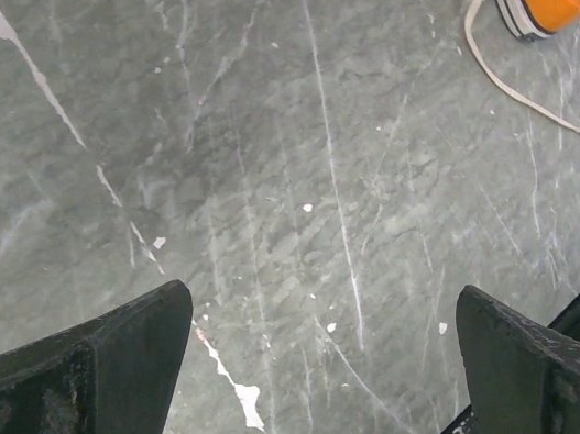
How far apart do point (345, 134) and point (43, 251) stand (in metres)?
0.23

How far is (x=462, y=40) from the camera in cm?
45.3

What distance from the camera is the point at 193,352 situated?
0.33 metres

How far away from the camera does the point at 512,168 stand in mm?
454

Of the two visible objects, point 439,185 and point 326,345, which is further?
point 439,185

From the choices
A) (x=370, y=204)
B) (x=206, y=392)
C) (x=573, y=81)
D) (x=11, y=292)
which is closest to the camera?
(x=11, y=292)

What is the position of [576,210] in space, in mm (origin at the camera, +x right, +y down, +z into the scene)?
(306, -8, 478)

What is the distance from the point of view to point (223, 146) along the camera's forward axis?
0.36 meters

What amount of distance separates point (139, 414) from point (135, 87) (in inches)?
10.83

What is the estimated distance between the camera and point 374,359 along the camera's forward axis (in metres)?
0.38

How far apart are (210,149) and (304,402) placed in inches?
7.85

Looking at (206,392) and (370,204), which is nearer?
(206,392)

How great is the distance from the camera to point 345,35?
0.41m

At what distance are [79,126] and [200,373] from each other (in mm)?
183

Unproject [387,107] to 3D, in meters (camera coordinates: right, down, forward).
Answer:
(0.086, -0.096, 0.412)

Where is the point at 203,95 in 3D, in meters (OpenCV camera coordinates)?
(-0.062, -0.089, 0.359)

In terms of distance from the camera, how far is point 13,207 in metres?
0.31

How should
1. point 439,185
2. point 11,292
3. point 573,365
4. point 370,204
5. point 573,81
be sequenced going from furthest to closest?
1. point 573,81
2. point 439,185
3. point 370,204
4. point 11,292
5. point 573,365

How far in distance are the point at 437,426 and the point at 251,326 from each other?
0.19 m

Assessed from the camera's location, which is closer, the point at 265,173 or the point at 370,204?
the point at 265,173

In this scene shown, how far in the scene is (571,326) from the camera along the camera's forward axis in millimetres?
448

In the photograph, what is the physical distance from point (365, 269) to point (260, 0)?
0.755 ft

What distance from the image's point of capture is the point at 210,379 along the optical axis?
0.33 metres
